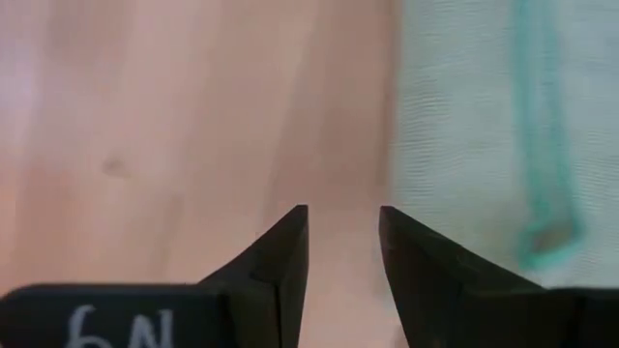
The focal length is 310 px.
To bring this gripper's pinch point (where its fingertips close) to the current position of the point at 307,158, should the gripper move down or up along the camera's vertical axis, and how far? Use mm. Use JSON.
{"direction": "up", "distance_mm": 28}

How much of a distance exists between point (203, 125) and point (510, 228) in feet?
0.570

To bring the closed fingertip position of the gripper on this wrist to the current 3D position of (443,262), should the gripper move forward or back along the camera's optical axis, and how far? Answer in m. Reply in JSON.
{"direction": "back", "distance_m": 0.042}

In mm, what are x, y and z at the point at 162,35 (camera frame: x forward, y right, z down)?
(166, -79, -75)

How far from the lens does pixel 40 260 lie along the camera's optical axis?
0.608ft

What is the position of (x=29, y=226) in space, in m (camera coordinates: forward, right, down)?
(0.183, -0.165, 0.030)

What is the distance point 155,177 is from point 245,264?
132mm

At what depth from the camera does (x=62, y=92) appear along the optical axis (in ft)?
0.567

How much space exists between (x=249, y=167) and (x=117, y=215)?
8.2 cm

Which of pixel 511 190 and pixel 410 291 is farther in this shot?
pixel 511 190

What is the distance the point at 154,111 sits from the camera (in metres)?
0.171

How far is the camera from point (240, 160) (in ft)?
0.560

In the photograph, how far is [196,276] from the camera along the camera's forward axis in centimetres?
18.0

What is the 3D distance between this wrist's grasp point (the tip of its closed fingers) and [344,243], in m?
0.067

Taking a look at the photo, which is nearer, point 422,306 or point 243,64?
point 422,306

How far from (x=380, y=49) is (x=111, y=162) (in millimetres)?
159

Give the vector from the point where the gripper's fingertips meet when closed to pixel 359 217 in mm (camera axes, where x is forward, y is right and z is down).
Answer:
(61, 17, 4)

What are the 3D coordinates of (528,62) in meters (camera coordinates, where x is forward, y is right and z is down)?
(0.156, 0.110, -0.057)

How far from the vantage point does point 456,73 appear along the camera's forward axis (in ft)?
0.522

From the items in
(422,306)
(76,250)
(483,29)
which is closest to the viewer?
(422,306)

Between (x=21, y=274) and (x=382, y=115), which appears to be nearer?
(x=382, y=115)

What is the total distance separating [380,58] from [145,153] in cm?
13.7

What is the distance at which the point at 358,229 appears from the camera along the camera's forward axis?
0.562 ft

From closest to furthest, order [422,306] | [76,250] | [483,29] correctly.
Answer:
1. [422,306]
2. [483,29]
3. [76,250]

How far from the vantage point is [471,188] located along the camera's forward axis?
16.5cm

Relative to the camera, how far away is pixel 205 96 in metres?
0.168

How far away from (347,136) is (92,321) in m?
0.143
